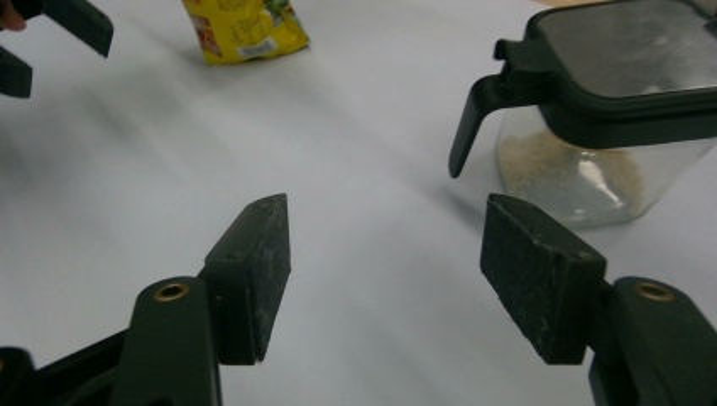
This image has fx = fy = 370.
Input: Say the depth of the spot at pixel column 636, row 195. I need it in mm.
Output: 184 millimetres
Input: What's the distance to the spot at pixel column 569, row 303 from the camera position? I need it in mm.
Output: 71 millimetres
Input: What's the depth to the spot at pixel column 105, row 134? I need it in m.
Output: 0.291 metres
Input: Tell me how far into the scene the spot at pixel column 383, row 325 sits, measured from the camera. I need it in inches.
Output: 7.1 inches
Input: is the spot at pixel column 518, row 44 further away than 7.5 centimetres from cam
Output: yep
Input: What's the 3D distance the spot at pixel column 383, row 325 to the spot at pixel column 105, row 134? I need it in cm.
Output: 26.7 centimetres
